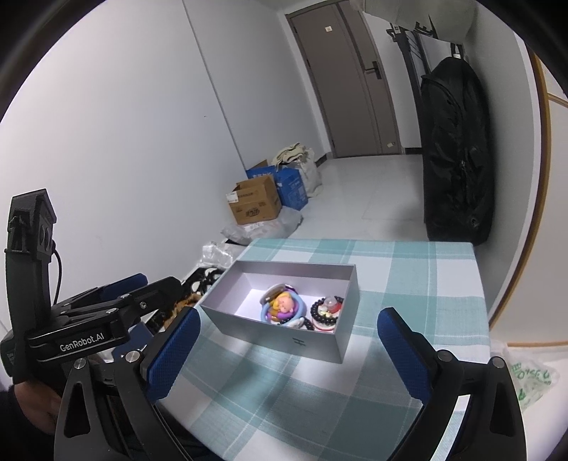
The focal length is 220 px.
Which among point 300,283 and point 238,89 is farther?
point 238,89

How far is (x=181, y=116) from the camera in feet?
3.14

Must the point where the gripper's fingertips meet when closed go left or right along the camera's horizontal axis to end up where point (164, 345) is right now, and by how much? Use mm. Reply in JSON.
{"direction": "left", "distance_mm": 49}

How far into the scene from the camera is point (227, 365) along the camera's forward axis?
0.24 meters

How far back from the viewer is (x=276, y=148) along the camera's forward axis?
1.70 m

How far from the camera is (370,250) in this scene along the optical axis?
352 mm

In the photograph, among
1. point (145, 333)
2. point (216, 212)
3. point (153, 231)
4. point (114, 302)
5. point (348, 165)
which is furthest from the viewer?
point (348, 165)

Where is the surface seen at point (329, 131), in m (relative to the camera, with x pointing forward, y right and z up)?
(2.306, 0.464, 1.361)

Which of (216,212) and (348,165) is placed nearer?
(216,212)

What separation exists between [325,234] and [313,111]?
70.40 inches

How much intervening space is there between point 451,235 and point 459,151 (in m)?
0.19

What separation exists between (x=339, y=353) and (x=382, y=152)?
8.184 ft

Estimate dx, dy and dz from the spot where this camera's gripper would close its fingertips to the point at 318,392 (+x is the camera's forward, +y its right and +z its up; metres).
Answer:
(0.059, 0.028, -0.115)

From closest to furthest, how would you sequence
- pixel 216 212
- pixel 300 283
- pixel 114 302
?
pixel 114 302 < pixel 300 283 < pixel 216 212

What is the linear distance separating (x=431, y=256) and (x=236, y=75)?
1690 millimetres

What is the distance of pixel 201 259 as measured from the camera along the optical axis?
3.897 feet

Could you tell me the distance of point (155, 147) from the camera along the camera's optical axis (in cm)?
87.7

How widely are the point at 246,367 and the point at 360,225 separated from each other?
1086 mm

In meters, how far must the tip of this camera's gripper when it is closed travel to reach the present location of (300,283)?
0.16

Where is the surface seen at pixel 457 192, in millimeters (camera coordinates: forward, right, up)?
(336, 336, 107)

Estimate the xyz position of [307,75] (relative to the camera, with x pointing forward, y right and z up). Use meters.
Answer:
(1.905, 0.194, 1.928)

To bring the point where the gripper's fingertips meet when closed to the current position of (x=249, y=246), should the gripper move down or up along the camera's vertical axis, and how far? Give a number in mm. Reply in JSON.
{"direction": "up", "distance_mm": 34}

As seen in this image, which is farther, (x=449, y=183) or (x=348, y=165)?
(x=348, y=165)

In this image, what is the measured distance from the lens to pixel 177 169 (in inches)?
39.91

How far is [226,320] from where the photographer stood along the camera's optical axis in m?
0.25

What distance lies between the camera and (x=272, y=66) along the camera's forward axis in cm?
151.7

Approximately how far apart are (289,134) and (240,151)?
2.270 ft
